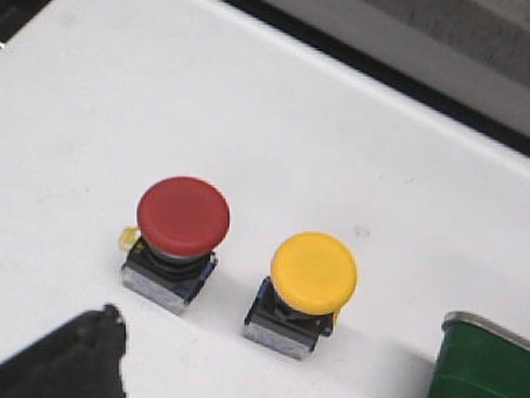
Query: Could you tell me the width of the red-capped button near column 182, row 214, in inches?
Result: 1.5 in
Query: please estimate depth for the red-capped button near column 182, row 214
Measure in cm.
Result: 28.3 cm
